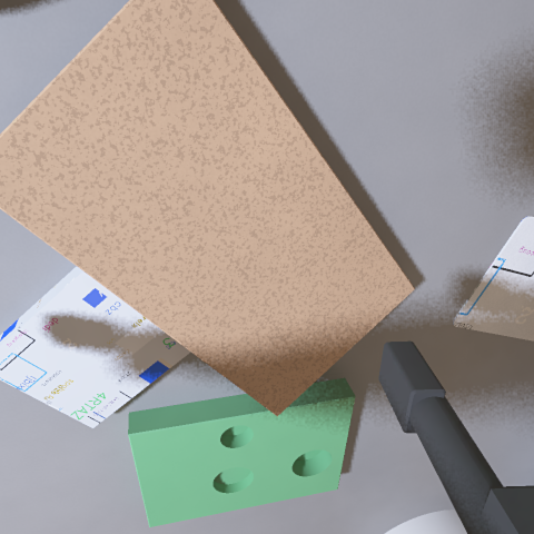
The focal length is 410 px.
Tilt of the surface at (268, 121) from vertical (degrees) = 80 deg
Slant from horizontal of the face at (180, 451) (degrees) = 0 deg
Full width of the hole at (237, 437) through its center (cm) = 1.4 centimeters
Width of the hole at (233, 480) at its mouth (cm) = 1.9 centimeters
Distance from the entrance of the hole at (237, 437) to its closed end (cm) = 0.6 centimeters
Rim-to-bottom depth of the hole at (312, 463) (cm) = 0.9 centimeters
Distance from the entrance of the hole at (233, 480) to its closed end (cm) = 0.4 centimeters
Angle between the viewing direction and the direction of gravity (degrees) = 34 deg
